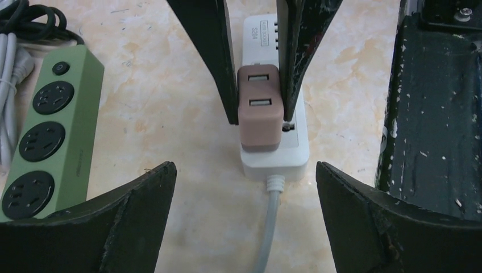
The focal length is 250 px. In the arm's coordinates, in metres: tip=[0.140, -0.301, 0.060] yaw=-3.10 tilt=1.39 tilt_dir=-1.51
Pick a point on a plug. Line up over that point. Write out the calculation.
Plug: at (260, 109)
Going straight down, the gripper lands at: (253, 192)
Error right in the picture: about 0.012 m
Error up in the picture: about 0.023 m
Picture right, in the arm's axes = (cos(yaw), sin(yaw)) = (cos(-3.10), sin(-3.10)) = (-0.999, -0.042)
Picture up, in the arm's axes = (-sin(yaw), cos(yaw)) = (0.042, -0.999)
Move = error right * picture right + error up * picture up = 0.012 * (-0.999, -0.042) + 0.023 * (0.042, -0.999) = (-0.011, -0.023) m
Target = tip + move = (0.140, -0.301) + (-0.011, -0.023) = (0.129, -0.324) m
Distance to move = sqrt((-0.011)^2 + (-0.023)^2) = 0.025 m
Already lined up (within 0.02 m)? 0.025 >= 0.02, so no
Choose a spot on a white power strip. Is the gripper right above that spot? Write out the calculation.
White power strip: at (283, 162)
Going straight down, the gripper lands at: (253, 192)
Error right in the picture: about 0.024 m
Error up in the picture: about 0.011 m
Picture right, in the arm's axes = (cos(yaw), sin(yaw)) = (cos(-3.10), sin(-3.10)) = (-0.999, -0.042)
Picture up, in the arm's axes = (-sin(yaw), cos(yaw)) = (0.042, -0.999)
Move = error right * picture right + error up * picture up = 0.024 * (-0.999, -0.042) + 0.011 * (0.042, -0.999) = (-0.024, -0.012) m
Target = tip + move = (0.140, -0.301) + (-0.024, -0.012) = (0.116, -0.313) m
Distance to move = sqrt((-0.024)^2 + (-0.012)^2) = 0.027 m
Lined up (within 0.02 m)? 0.027 >= 0.02, so no
